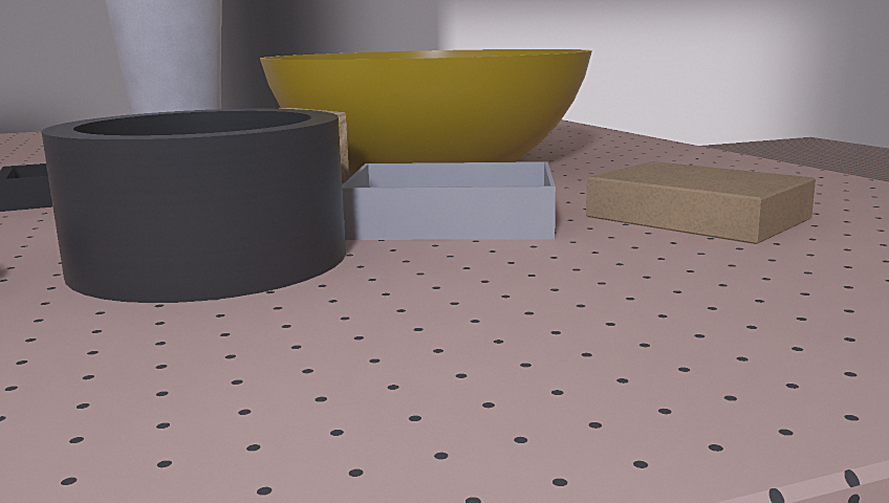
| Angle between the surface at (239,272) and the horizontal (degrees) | 90 |
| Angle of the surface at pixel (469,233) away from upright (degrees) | 0 |
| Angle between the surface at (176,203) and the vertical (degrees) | 0 |
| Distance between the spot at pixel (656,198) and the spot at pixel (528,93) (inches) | 4.0 |
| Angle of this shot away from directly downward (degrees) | 75 |
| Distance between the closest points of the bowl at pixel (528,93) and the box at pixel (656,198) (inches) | 2.4 |
